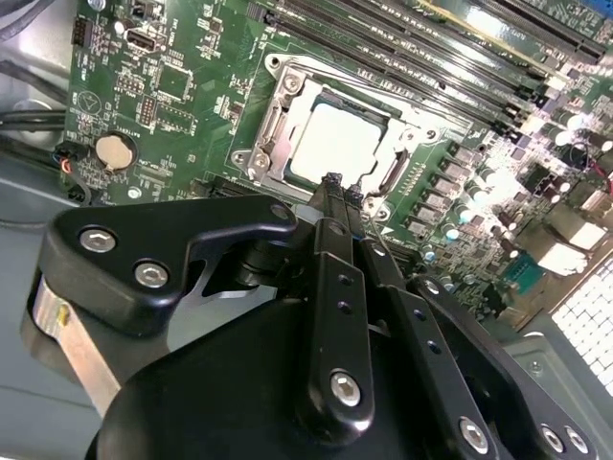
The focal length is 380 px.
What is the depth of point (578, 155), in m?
0.20
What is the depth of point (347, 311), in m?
0.08
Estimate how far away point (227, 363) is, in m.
0.07
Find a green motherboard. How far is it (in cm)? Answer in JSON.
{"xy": [465, 110], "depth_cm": 20.3}
